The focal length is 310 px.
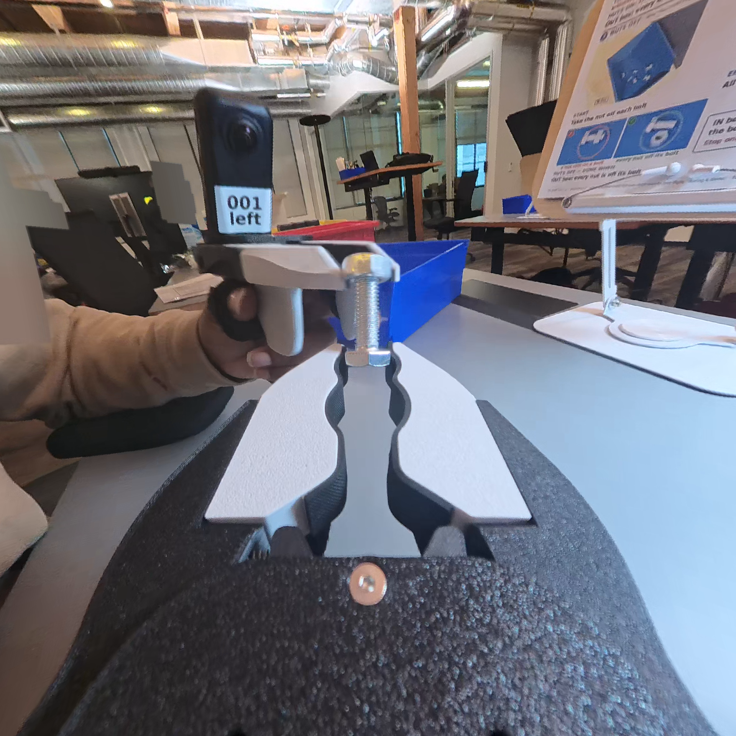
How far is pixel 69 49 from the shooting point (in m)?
3.496

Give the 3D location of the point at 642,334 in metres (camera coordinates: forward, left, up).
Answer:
(0.365, -0.324, 0.040)

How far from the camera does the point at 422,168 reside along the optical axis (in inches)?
120.22

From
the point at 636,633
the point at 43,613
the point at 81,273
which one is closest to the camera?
the point at 636,633

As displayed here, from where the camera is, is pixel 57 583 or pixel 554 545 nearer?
pixel 554 545

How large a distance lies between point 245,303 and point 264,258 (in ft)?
0.152

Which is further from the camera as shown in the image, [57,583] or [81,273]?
[81,273]

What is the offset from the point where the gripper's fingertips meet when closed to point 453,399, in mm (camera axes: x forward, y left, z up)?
(-49, -27, -18)

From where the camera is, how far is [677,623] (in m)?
0.146

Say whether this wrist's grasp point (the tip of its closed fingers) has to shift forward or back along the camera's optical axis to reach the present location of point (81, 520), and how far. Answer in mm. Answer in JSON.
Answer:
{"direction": "forward", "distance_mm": 100}

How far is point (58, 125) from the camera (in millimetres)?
4749

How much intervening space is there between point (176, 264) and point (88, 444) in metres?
1.235

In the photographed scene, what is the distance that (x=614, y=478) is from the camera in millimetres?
217

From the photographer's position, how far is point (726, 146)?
0.258m

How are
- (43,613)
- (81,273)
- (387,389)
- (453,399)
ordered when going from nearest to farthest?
(453,399) < (43,613) < (387,389) < (81,273)

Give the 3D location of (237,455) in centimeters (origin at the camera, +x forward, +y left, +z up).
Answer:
(7.7, 3.2, -2.2)

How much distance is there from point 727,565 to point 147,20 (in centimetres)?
625.2

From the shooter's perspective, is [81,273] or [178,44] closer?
[81,273]

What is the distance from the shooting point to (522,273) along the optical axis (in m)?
3.391

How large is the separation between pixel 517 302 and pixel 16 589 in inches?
25.89

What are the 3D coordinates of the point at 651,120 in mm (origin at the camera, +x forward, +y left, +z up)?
(301, -277, 241)

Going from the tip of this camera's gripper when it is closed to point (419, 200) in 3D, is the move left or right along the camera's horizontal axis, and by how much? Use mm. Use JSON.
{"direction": "right", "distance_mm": 708}

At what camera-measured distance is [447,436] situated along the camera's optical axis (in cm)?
8.3

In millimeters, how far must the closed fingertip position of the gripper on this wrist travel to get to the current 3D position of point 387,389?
214

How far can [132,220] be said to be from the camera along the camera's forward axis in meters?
2.441

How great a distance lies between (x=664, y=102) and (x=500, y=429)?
41.8cm

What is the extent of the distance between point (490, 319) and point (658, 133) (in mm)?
259
